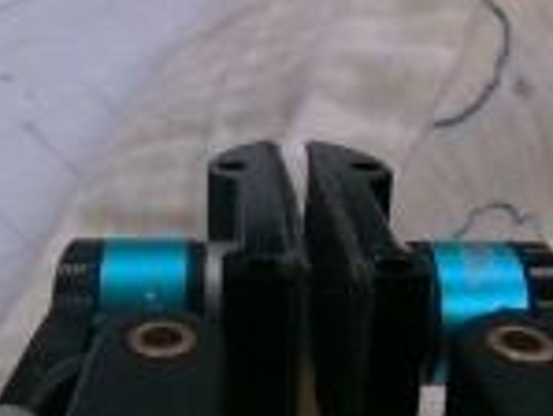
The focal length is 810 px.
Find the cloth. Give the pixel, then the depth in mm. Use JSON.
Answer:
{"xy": [540, 102], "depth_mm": 194}

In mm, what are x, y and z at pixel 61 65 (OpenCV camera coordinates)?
(-52, -34, 188)

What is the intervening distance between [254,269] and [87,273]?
0.058 ft

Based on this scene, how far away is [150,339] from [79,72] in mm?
131

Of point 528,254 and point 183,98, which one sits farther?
point 183,98

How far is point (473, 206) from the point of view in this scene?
0.183 metres

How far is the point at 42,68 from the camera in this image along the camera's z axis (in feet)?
0.609

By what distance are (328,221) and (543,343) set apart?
28 mm

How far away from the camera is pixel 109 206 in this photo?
6.38 inches

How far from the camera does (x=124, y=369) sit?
66 millimetres

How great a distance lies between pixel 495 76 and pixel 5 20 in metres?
0.117

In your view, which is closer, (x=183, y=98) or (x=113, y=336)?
(x=113, y=336)

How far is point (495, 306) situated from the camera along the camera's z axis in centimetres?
8.3

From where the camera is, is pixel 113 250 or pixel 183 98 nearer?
pixel 113 250

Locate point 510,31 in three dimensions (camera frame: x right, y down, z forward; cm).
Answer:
(5.4, -4.1, 19.0)

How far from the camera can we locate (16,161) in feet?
0.548

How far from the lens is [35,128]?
0.572 ft

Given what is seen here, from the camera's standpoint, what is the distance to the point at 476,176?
0.183 metres
